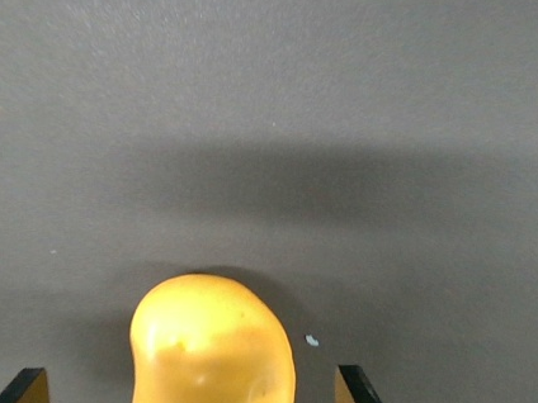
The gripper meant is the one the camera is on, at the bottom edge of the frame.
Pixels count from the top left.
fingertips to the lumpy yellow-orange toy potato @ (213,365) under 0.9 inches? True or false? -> true
